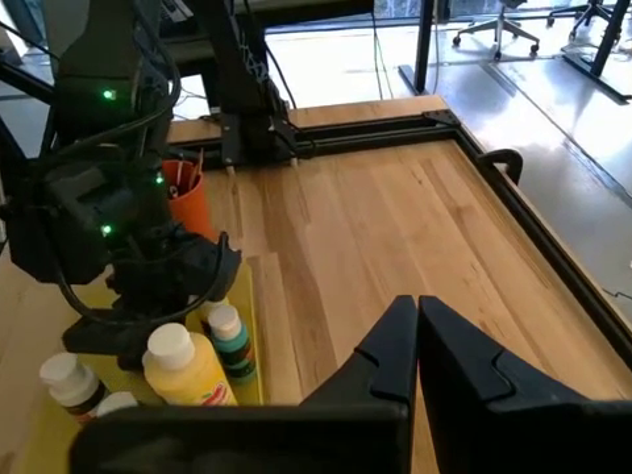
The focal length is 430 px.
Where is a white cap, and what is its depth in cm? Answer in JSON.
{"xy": [169, 342], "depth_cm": 30.0}
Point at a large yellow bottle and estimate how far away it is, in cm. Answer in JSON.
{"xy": [183, 373], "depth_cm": 30.7}
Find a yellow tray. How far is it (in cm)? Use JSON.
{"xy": [54, 428], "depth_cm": 40.8}
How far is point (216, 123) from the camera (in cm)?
83.3
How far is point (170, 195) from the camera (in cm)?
49.7
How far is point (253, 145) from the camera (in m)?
0.720
